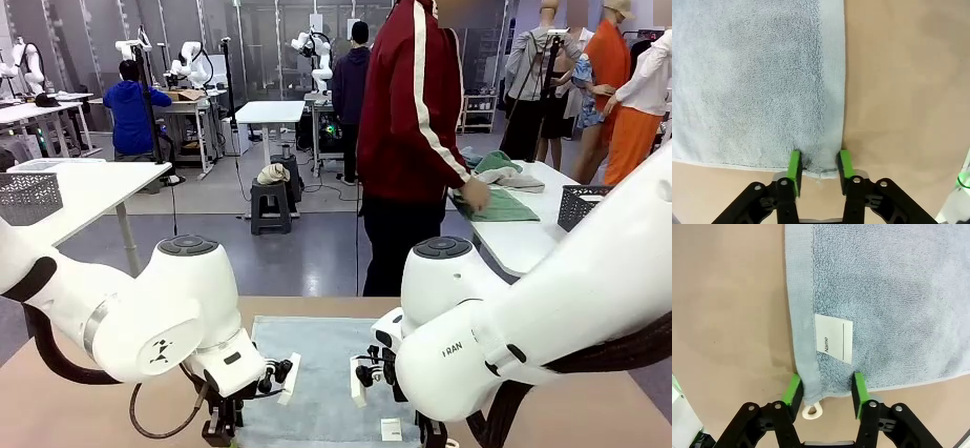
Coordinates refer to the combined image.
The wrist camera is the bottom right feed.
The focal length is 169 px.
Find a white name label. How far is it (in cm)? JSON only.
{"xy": [833, 337], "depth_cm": 13.1}
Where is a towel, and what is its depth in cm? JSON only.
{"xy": [895, 294], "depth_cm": 12.1}
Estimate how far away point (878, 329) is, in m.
0.133
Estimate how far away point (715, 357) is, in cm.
13.6
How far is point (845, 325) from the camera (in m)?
0.124
